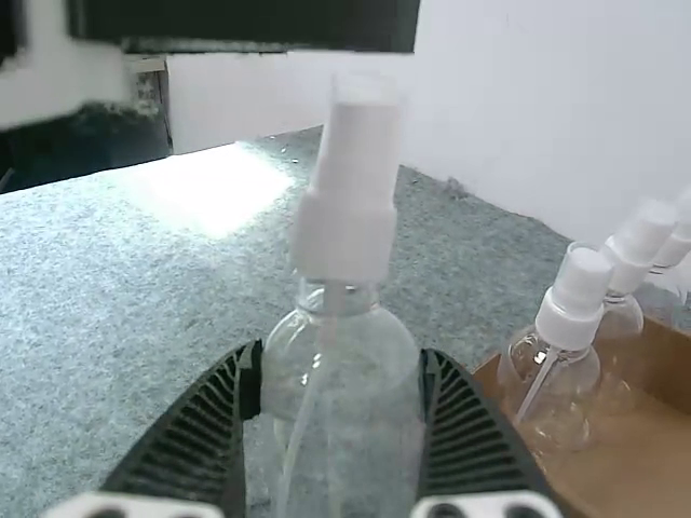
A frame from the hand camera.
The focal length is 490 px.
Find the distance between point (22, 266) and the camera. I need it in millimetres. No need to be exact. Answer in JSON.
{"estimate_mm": 397}
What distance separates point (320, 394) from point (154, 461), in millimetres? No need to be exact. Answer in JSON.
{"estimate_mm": 43}
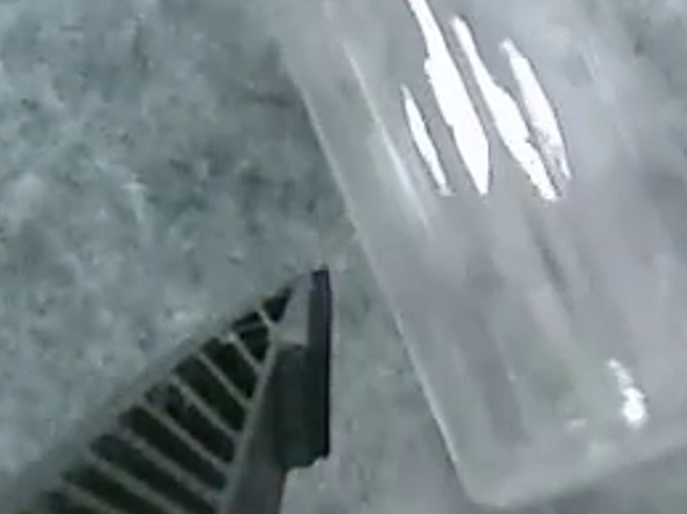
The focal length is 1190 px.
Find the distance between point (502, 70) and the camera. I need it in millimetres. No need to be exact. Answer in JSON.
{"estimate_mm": 177}
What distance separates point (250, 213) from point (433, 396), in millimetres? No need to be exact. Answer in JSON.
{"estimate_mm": 37}
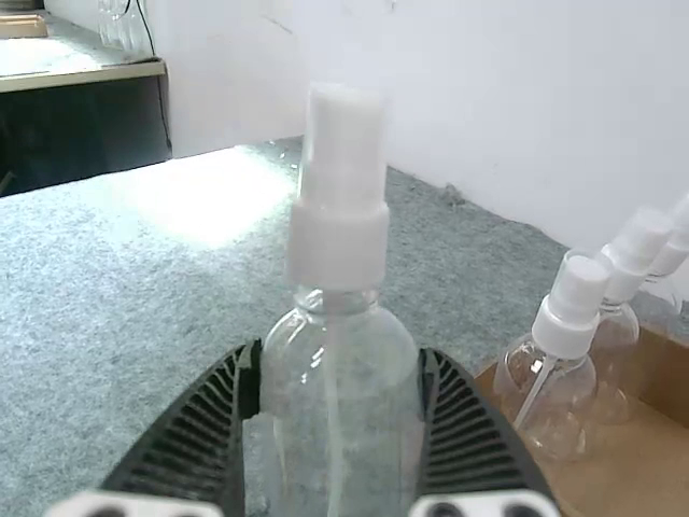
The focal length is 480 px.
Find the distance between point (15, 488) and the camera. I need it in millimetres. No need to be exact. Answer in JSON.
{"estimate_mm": 243}
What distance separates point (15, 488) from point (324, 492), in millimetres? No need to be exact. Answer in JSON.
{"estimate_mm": 208}
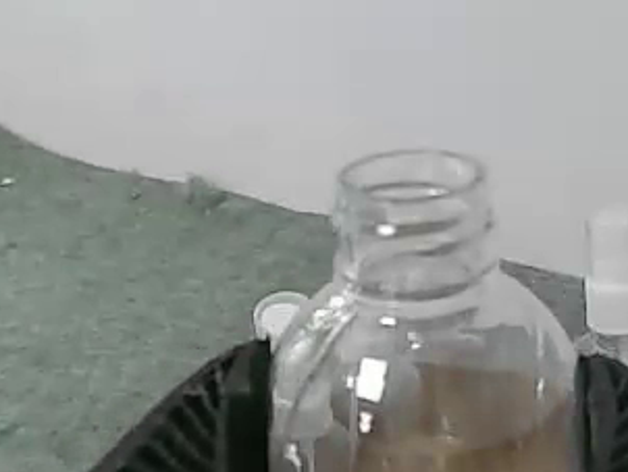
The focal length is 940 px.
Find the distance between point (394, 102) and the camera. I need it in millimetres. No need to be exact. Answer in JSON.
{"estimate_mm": 610}
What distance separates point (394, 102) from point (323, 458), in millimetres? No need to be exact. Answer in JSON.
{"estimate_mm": 504}
